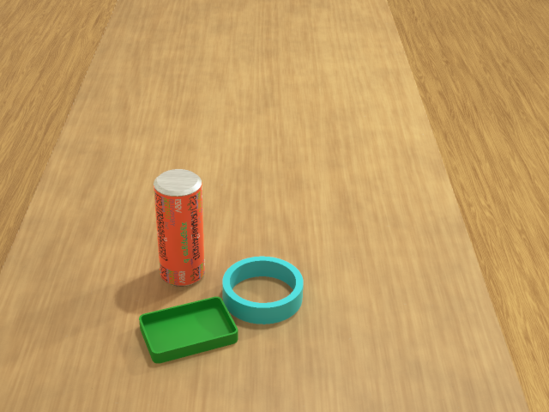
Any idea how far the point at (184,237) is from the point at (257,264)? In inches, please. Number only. 4
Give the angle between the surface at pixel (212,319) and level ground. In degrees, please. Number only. 0
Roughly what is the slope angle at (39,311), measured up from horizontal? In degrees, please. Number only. 0
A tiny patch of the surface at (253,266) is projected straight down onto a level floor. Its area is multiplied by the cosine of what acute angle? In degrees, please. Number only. 89
